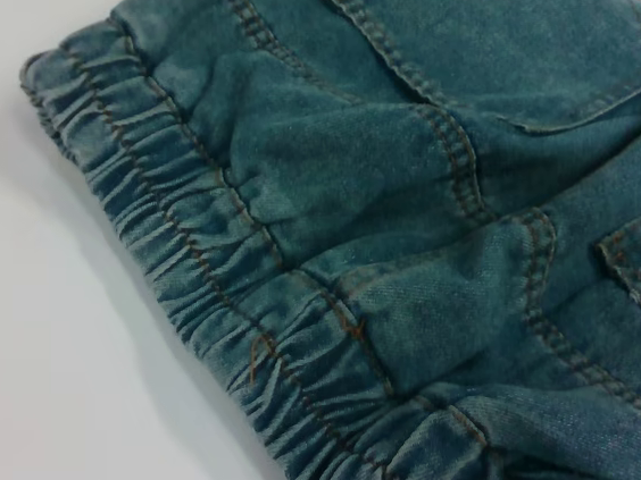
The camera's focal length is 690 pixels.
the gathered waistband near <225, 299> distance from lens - 24.1 cm
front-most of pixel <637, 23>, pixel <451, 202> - pixel <451, 202>
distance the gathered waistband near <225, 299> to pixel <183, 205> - 3.8 cm
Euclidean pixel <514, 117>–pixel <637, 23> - 9.2 cm
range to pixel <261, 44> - 28.7 cm
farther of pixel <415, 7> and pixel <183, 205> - pixel <415, 7>
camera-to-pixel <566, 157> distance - 27.1 cm
